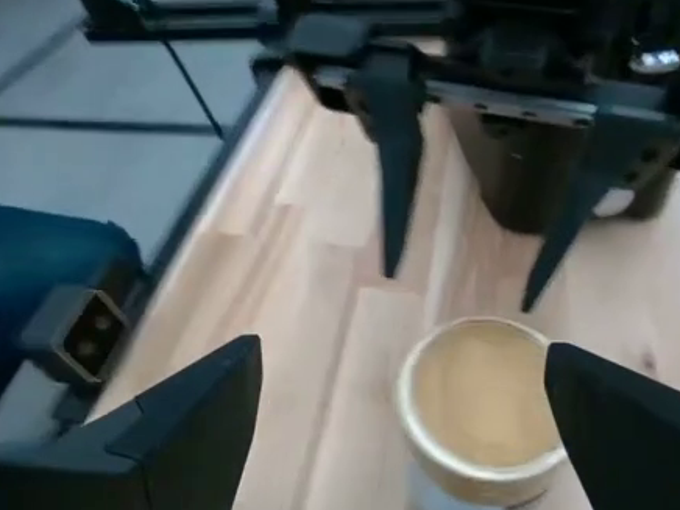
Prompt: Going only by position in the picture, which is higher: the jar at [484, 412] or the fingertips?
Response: the fingertips

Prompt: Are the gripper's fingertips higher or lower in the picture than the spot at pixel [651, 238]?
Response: lower

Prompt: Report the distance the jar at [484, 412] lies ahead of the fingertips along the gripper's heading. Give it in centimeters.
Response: 4 cm

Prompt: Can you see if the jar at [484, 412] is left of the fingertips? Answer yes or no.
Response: no

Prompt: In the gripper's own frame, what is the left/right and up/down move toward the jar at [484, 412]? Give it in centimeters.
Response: right: 3 cm and down: 4 cm

